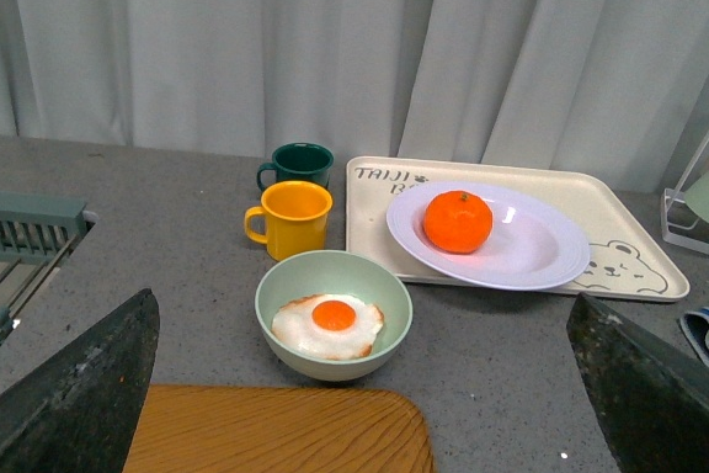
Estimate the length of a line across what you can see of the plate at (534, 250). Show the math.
Real size ~ 22.8 cm
Edges: (388, 210), (589, 260)
Size in pixels = sqrt((589 - 388)**2 + (260 - 210)**2) = 207 px
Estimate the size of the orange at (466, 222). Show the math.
Real size ~ 7.4 cm
Edges: (424, 222), (491, 222)
Size in pixels = 491 - 424 = 67 px
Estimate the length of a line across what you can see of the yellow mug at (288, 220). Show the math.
Real size ~ 8.7 cm
Edges: (246, 212), (325, 227)
Size in pixels = sqrt((325 - 246)**2 + (227 - 212)**2) = 80 px
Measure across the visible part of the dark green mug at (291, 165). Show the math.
Real size ~ 9.2 cm
Edges: (259, 167), (333, 163)
Size in pixels = sqrt((333 - 259)**2 + (167 - 163)**2) = 74 px
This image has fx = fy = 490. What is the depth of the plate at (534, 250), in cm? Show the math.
Distance from the camera = focal length * real size / size in pixels = 490 * 22.8 / 207 = 54.0 cm
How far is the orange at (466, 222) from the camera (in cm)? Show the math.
Distance from the camera = focal length * real size / size in pixels = 490 * 7.4 / 67 = 54.1 cm
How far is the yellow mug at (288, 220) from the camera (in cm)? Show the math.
Distance from the camera = focal length * real size / size in pixels = 490 * 8.7 / 80 = 53.3 cm
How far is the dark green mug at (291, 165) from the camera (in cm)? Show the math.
Distance from the camera = focal length * real size / size in pixels = 490 * 9.2 / 74 = 60.9 cm
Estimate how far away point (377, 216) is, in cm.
63.5
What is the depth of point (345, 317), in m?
0.448
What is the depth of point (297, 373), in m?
0.422
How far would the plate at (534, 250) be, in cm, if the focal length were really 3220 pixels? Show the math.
Distance from the camera = focal length * real size / size in pixels = 3220 * 22.8 / 207 = 354.7 cm
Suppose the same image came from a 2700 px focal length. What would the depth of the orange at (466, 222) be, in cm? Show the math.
Distance from the camera = focal length * real size / size in pixels = 2700 * 7.4 / 67 = 298.2 cm
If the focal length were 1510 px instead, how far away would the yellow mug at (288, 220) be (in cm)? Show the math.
Distance from the camera = focal length * real size / size in pixels = 1510 * 8.7 / 80 = 164.2 cm
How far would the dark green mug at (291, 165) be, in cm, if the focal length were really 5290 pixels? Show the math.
Distance from the camera = focal length * real size / size in pixels = 5290 * 9.2 / 74 = 657.7 cm
